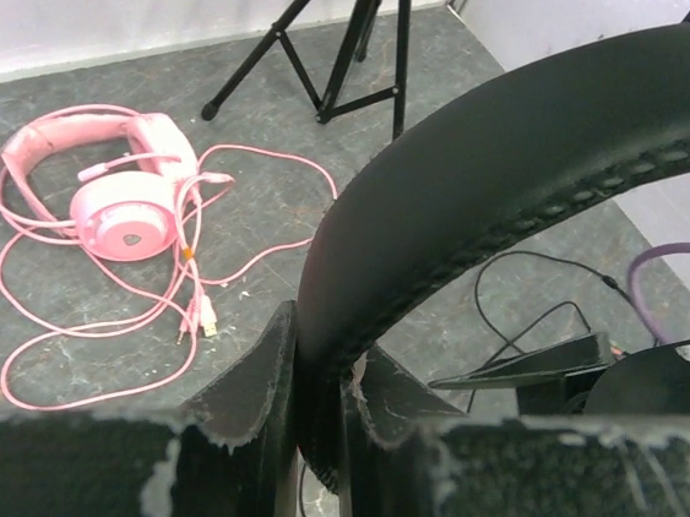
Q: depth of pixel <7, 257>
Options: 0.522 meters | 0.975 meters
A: 0.522 meters
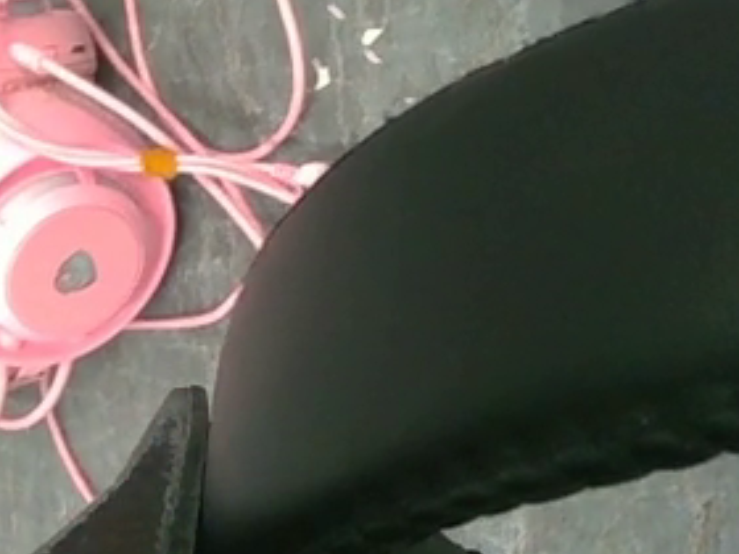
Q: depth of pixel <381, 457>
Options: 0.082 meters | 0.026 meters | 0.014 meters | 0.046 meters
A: 0.082 meters
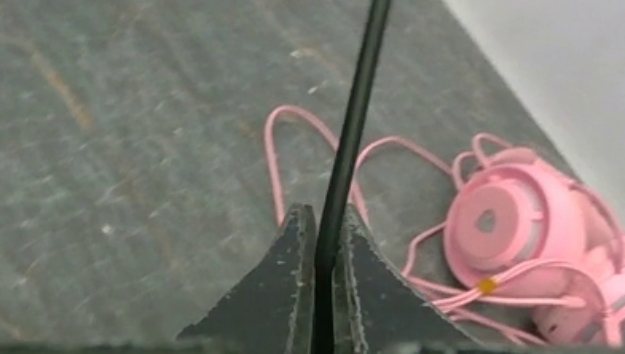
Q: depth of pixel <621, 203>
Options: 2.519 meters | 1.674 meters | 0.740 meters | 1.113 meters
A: 0.740 meters
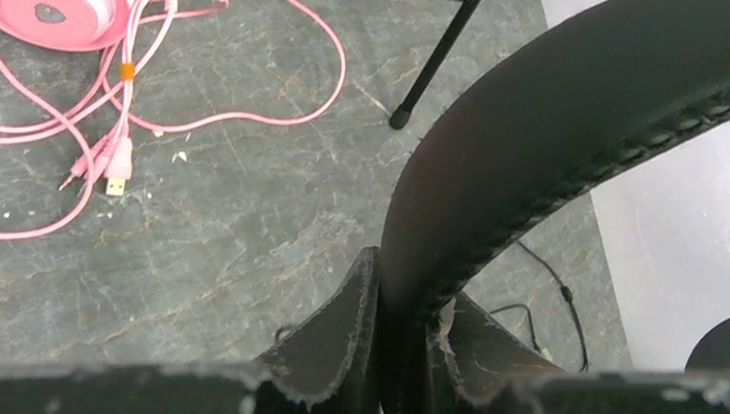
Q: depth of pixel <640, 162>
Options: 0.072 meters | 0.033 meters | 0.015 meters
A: 0.072 meters
